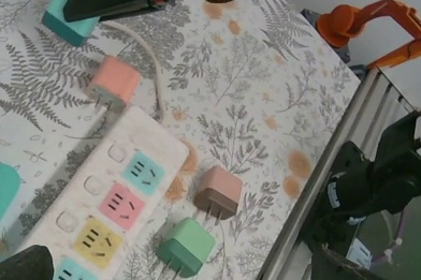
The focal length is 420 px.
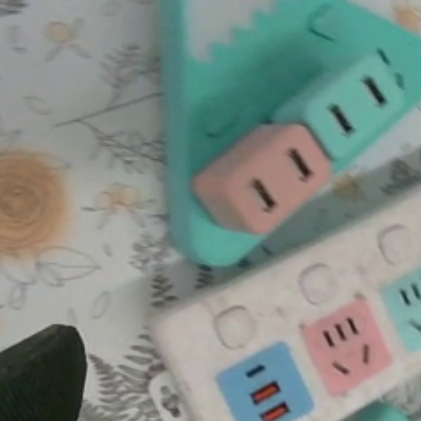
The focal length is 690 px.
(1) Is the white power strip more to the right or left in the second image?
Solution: right
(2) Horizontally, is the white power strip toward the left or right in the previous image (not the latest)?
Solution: left
